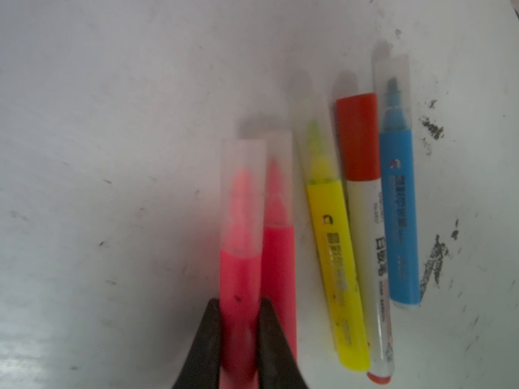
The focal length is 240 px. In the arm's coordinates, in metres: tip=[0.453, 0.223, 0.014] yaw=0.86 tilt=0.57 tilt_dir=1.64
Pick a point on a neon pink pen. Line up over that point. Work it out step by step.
Neon pink pen: at (239, 270)
Where the gripper would land: (236, 310)
Offset right in the image ≈ -0.005 m
Offset up in the image ≈ 0.022 m
Image right, in the arm's axes = (cos(yaw), sin(yaw)) = (cos(0.86), sin(0.86)) = (0.652, 0.758)
Image up, in the arm's axes = (-sin(yaw), cos(yaw)) = (-0.758, 0.652)
Move = offset right * image right + offset up * image up = -0.005 * (0.652, 0.758) + 0.022 * (-0.758, 0.652) = (-0.020, 0.011) m
Target = tip + move = (0.453, 0.223) + (-0.020, 0.011) = (0.433, 0.234) m
Length of the move = sqrt((-0.020)^2 + 0.011^2) = 0.023 m
Lined up to begin with (within 0.02 m)? 0.023 >= 0.02, so no
